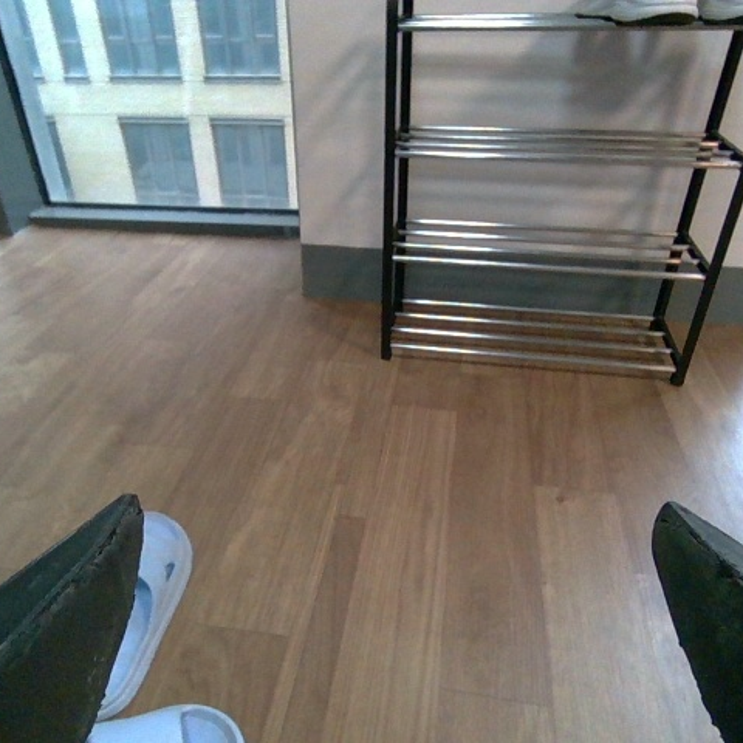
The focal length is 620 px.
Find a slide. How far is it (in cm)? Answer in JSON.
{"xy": [150, 595], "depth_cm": 66.1}
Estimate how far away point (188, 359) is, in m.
1.120
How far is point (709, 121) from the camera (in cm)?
97.4
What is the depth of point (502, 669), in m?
0.612
